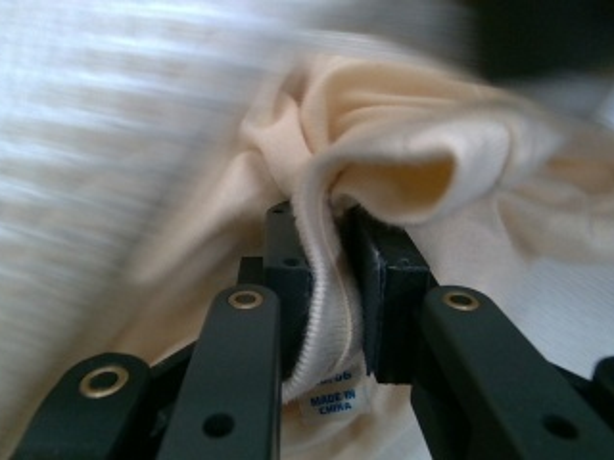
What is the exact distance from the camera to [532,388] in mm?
53

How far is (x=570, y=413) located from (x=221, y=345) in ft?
0.150

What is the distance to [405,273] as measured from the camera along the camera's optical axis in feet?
0.260

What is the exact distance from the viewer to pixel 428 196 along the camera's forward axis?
10.3 cm

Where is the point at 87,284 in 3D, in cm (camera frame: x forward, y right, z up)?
(13.4, -7.3, -1.8)

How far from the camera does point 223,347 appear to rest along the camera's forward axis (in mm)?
62

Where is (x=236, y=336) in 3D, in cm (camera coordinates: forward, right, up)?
(6.5, -1.1, -1.7)

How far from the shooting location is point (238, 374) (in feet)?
0.189

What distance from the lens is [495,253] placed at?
16.0cm

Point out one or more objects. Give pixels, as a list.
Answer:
- cream knit garment (417,181)

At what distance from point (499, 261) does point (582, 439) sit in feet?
0.400

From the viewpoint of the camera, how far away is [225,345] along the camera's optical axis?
0.205ft

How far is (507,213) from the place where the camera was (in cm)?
16.1
